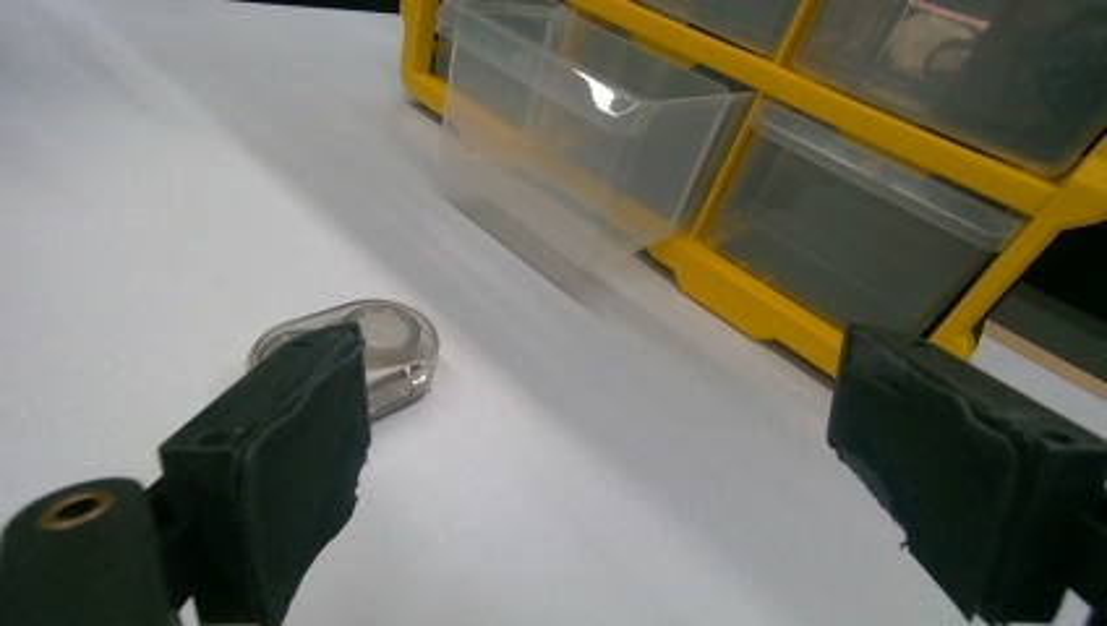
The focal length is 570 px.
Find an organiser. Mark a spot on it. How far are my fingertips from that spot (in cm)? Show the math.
Where the fingertips would meet: at (597, 345), depth ≈ 11.2 cm
Organiser: at (813, 298), depth ≈ 27.9 cm
Ahead = object depth − fingertip depth = 27.9 − 11.2 = 16.7 cm
Right of the fingertips ≈ 12.0 cm
Down from the fingertips ≈ -1.3 cm
Distance = √(ahead² + right² + down²) = √(16.7² + 12.0² + (-1.3)²) = 20.6 cm
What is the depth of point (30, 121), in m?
0.272
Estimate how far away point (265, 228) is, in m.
0.255
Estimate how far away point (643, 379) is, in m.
0.244
